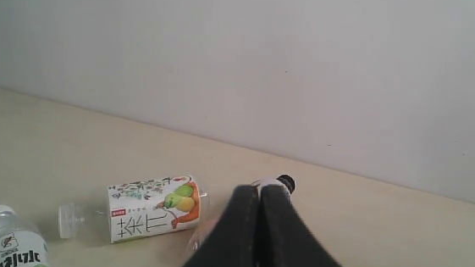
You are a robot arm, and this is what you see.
From the image, the width of the bottle at 136,209 is estimated at 6.8 cm.
The distance between the lens and the bottle at 136,209 is 51.3 cm.
